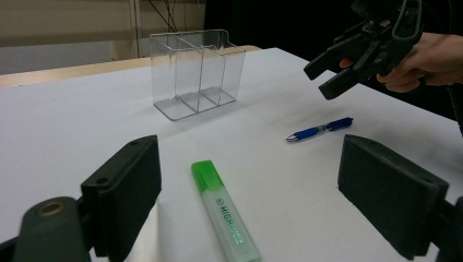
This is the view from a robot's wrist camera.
- Suppose the gripper picks items starting from the bottom of the frame and working up. Which of the highlighter at (237, 242) or the pen at (343, 122) does it pick second?
A. the pen
B. the highlighter
- A
- Which direction, left or right from the camera's perspective, does the pen at (343, 122) travel if someone pushes it directly toward the highlighter at (237, 242)?
A. right
B. left
- B
- Which half of the frame is the better place to drop a tool that must not touch the pen at (343, 122), left or right?
A. left
B. right
- A
